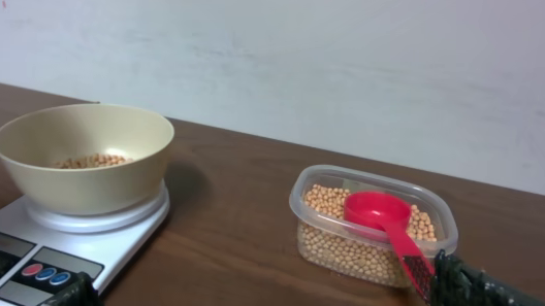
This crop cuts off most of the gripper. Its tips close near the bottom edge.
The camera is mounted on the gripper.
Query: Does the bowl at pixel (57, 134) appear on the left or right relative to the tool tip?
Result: left
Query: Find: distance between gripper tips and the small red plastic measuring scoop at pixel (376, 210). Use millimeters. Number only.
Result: 280
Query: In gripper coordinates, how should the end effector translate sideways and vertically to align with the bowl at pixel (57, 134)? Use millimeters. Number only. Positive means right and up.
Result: -230, -40
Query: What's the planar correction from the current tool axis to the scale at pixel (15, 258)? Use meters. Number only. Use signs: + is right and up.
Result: -0.211, -0.113
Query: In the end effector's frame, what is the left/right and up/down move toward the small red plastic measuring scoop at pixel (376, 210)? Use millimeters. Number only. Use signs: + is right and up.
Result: 124, -101
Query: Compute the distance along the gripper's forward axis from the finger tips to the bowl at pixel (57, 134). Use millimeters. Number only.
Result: 297
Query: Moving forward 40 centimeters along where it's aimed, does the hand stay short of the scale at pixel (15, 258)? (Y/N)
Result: N
